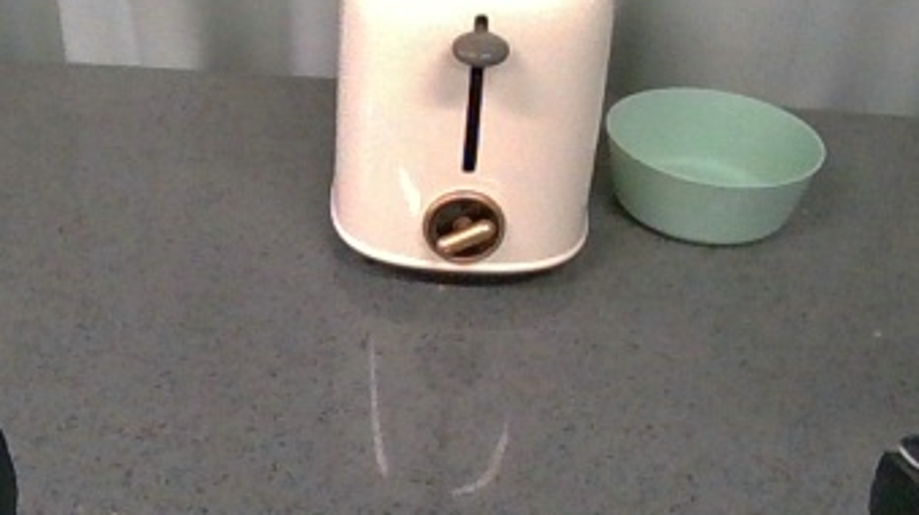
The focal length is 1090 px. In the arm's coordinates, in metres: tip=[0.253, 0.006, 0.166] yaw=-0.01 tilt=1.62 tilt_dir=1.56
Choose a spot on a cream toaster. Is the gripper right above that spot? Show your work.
Cream toaster: pixel (470, 77)
Going straight down, the gripper lands: below the image
Offset right in the image ≈ 0.054 m
Offset up in the image ≈ 0.380 m
Image right, in the arm's axes = (cos(yaw), sin(yaw)) = (cos(-0.01), sin(-0.01)) = (1.000, -0.010)
Image up, in the arm's axes = (-sin(yaw), cos(yaw)) = (0.010, 1.000)
Move = offset right × image right + offset up × image up = 0.054 × (1.000, -0.010) + 0.380 × (0.010, 1.000) = (0.058, 0.379) m
Goal = tip + move = (0.253, 0.006) + (0.058, 0.379) = (0.311, 0.385) m
Length of the move = √(0.058² + 0.379²) = 0.383 m
Lined up (within 0.02 m)? 0.383 ≥ 0.02, so no
